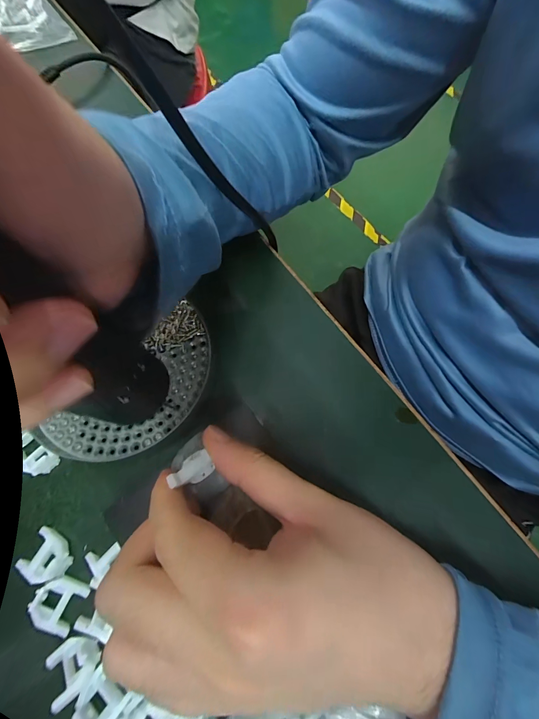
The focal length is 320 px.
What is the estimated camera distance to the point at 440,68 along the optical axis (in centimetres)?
18.7

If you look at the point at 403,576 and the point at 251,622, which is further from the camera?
the point at 403,576

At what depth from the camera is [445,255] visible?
26.3cm

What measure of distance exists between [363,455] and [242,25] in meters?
2.423

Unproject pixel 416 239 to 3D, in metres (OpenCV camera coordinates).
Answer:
(0.146, -0.120, 0.312)

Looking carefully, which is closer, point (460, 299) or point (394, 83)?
point (394, 83)

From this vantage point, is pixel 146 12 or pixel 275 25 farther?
pixel 275 25

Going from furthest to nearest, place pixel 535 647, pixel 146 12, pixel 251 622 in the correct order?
pixel 146 12, pixel 535 647, pixel 251 622

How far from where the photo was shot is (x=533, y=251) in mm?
194

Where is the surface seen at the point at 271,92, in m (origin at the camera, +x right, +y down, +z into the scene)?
(0.002, -0.188, 0.222)

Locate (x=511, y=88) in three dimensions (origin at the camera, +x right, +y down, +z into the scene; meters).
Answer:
(0.128, -0.143, 0.164)

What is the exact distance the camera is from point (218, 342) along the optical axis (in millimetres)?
219

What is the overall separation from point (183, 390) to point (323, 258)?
3.994 ft

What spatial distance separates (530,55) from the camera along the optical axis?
0.495 ft

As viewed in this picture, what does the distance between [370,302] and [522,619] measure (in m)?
0.294

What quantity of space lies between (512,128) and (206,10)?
2375 mm

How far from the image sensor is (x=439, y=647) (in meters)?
0.106

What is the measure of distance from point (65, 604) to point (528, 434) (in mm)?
338

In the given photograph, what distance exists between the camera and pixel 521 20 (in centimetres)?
14.5

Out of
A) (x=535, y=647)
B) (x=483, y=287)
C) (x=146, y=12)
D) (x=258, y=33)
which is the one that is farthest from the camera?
(x=258, y=33)

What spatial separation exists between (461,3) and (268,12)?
240.6 cm

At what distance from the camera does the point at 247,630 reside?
88 mm

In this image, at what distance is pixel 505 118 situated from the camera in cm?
17.5
